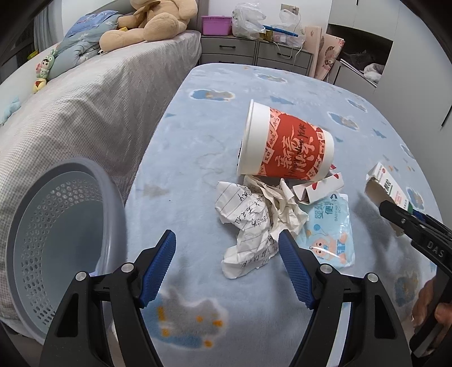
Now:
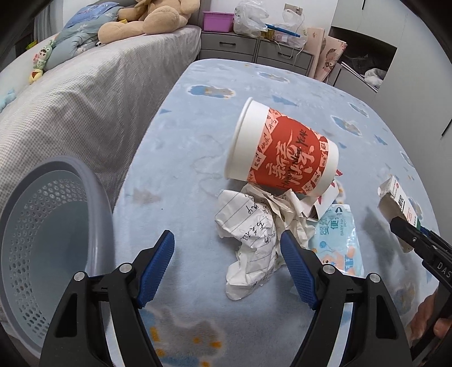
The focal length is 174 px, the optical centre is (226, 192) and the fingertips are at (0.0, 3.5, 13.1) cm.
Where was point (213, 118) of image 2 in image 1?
[214, 120]
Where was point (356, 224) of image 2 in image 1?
[350, 211]
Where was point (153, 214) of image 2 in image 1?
[162, 205]
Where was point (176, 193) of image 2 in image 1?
[182, 187]
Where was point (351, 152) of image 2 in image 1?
[347, 145]
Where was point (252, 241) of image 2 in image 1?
[243, 224]
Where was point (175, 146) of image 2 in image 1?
[180, 146]
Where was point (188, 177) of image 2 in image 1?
[193, 173]
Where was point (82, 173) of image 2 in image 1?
[96, 173]
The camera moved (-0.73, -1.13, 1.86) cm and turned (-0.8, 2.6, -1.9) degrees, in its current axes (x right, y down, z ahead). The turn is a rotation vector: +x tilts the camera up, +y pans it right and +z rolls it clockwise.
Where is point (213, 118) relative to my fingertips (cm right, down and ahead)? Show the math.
Same point in image 1: (214, 120)
Lens distortion: small
With the camera's turn undone = (214, 120) rotated by (0.8, -2.6, 1.9) degrees = (208, 116)
Parallax in x = 208 - 213 = -5 px, too small to triangulate
Depth: about 22.9 cm
Right of the camera: about -1.9 cm
Down from the camera: about -10.4 cm
From the fingertips = (right, down, depth) - fingertips = (-1.9, -10.4, 22.9) - (0.0, 3.5, 13.1) = (-1.9, -13.9, 9.8) cm
Between the fingers? no
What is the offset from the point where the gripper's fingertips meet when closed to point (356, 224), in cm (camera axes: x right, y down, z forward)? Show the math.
Same point in image 1: (350, 211)
Lens distortion: too large to triangulate
Depth: about 16.5 cm
Right of the camera: about 15.6 cm
Down from the camera: about 3.7 cm
From the fingertips = (right, down, depth) - fingertips = (15.6, 3.7, 16.5) - (0.0, 3.5, 13.1) = (15.6, 0.2, 3.4) cm
Between the fingers? no
